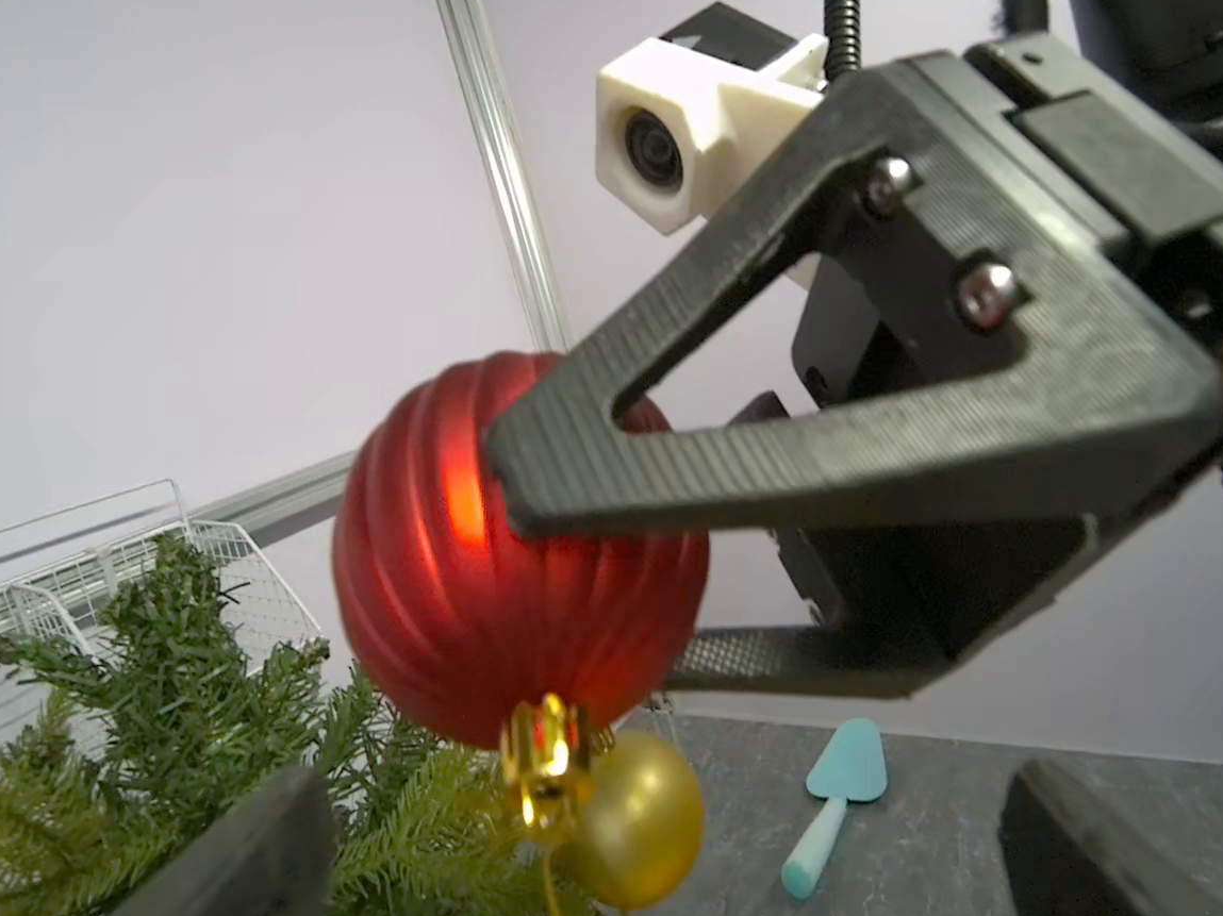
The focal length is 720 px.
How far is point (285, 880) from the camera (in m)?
0.085
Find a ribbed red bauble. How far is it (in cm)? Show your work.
Pixel: (489, 618)
Endpoints: (385, 419), (625, 712)
Size in pixels = sqrt((625 - 385)^2 + (712 - 419)^2) = 379 px
True size: about 5.0 cm
Distance = focal length * true size / size in pixels = 720 * 5.0 / 379 = 9.5 cm
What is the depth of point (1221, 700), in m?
0.588
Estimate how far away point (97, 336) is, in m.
0.530
